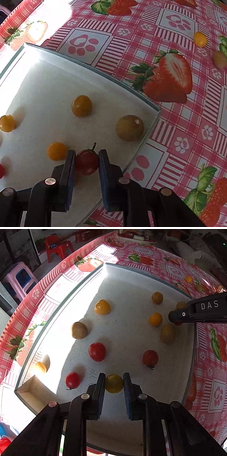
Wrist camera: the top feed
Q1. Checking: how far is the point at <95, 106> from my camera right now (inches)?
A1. 6.2 inches from the camera.

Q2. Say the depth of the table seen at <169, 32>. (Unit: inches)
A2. Close to 7.2 inches.

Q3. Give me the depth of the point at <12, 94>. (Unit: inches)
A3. I'd estimate 6.8 inches.

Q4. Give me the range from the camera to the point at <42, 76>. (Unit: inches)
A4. Roughly 6.9 inches from the viewpoint.

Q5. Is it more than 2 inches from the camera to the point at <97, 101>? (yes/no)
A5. Yes

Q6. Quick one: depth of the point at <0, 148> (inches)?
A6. The point at <0, 148> sits about 5.9 inches away.

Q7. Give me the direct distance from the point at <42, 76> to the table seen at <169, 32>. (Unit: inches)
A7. roughly 8.2 inches

